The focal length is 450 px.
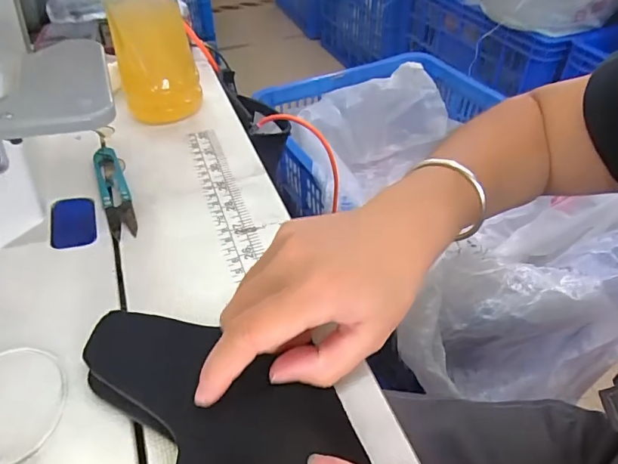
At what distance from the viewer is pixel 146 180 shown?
0.354m

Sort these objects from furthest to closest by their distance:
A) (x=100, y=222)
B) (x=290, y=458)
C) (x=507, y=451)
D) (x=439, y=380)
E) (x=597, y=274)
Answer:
(x=597, y=274) → (x=439, y=380) → (x=507, y=451) → (x=100, y=222) → (x=290, y=458)

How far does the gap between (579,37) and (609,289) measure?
101.0 cm

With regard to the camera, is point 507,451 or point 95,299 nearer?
point 95,299

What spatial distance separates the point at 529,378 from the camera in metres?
0.549

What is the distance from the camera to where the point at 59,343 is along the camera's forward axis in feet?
0.795

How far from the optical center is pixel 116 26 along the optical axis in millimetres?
368

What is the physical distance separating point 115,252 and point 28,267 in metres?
0.051

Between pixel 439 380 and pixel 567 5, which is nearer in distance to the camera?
pixel 439 380

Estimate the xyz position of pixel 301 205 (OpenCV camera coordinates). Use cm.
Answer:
(-1.3, -4.6, 79.2)

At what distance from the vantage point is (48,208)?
0.319 metres

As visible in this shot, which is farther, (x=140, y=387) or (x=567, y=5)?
(x=567, y=5)

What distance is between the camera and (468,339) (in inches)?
18.49

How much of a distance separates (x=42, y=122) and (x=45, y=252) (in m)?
0.095

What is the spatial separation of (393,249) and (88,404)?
0.167m

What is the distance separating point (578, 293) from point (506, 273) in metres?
0.071

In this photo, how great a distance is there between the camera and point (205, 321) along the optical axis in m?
0.250

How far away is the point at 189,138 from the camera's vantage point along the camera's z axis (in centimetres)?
39.7

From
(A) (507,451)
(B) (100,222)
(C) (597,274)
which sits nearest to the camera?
(B) (100,222)

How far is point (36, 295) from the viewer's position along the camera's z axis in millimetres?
262

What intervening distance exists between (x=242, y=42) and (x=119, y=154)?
8.320 feet

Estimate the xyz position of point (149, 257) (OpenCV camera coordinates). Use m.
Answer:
(-0.105, 0.017, 0.298)

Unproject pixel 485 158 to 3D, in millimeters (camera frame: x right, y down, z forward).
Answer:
(130, -54, 332)
